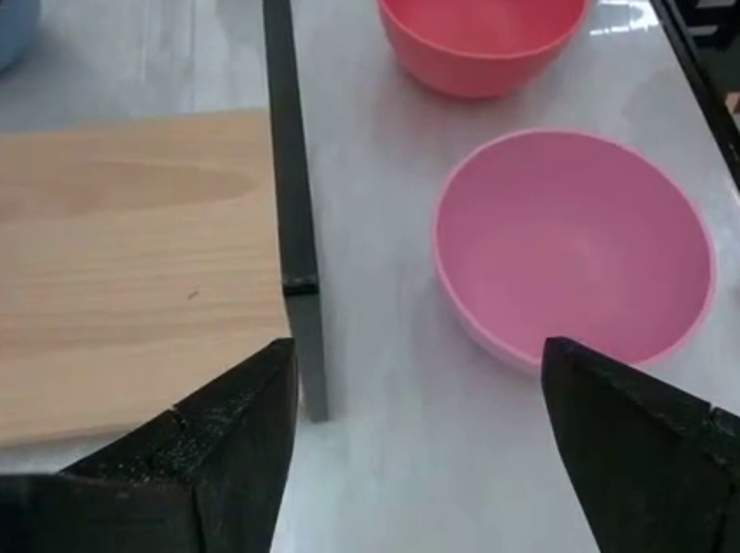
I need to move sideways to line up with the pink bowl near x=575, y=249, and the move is 12.1 centimetres right.
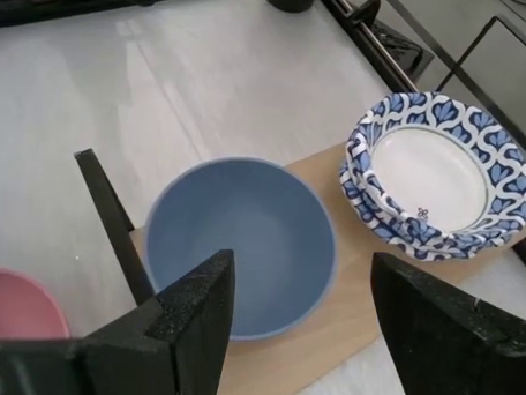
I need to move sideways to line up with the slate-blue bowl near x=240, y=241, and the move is 3.9 centimetres left.
